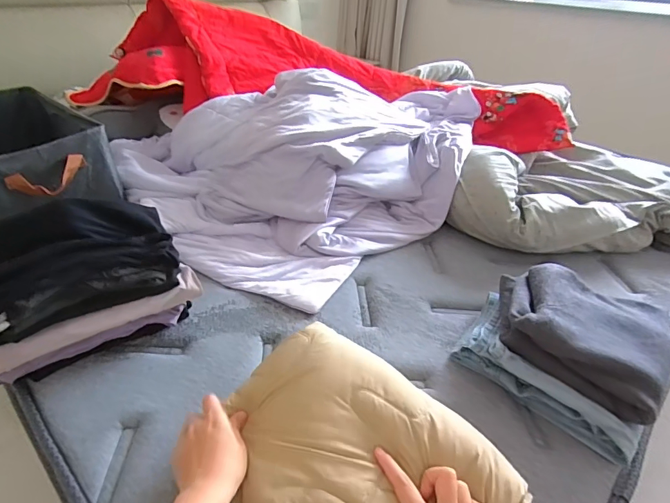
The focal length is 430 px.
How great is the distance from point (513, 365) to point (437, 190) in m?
0.509

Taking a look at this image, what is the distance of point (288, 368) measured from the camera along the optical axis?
516 mm

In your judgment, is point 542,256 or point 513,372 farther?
point 542,256

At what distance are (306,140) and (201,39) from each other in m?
0.546

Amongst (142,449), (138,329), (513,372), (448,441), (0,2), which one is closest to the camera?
(448,441)

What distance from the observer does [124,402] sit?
1.877ft

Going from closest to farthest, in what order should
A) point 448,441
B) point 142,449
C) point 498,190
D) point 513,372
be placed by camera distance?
1. point 448,441
2. point 142,449
3. point 513,372
4. point 498,190

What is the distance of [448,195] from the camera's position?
995 mm

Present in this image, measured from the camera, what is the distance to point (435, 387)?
2.122 feet

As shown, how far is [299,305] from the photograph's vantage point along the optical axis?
2.474 ft

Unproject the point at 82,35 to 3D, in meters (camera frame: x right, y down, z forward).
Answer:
(-0.992, -0.848, 1.656)

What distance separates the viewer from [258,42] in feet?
4.303

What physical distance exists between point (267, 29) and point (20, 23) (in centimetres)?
92.2

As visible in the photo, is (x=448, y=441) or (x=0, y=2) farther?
(x=0, y=2)

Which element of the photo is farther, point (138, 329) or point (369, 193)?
point (369, 193)

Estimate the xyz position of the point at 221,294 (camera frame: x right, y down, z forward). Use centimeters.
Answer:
(-21.1, 8.0, 79.1)

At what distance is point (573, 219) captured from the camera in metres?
0.909

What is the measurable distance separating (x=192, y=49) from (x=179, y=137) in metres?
0.259

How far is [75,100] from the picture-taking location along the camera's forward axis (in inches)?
51.50

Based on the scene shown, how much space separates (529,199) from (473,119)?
414 mm

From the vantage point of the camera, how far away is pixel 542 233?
0.890 meters

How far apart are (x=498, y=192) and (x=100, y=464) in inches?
33.27

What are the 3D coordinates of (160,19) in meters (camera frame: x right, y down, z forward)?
(-0.538, -0.715, 1.305)
